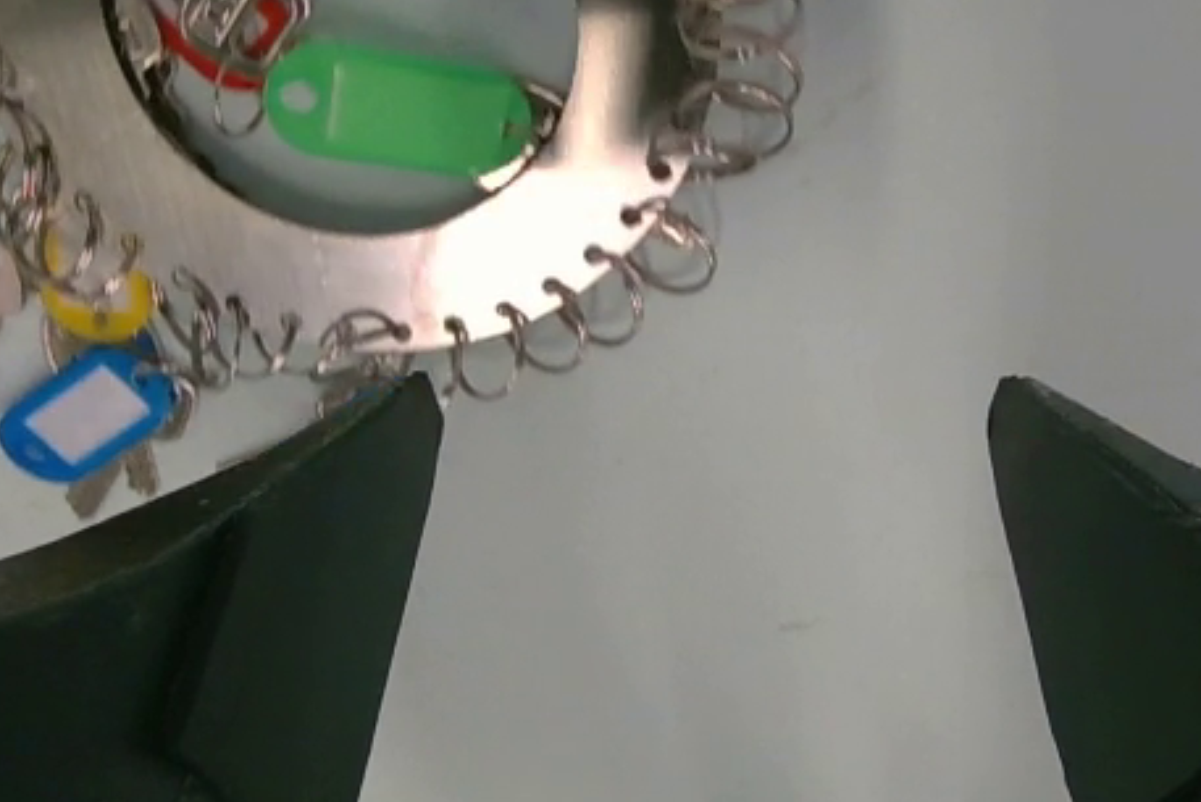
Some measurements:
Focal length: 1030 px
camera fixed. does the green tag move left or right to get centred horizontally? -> right
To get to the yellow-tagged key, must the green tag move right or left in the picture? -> left
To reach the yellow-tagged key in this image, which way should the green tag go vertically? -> down
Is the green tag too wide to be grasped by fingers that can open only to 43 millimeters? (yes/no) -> no
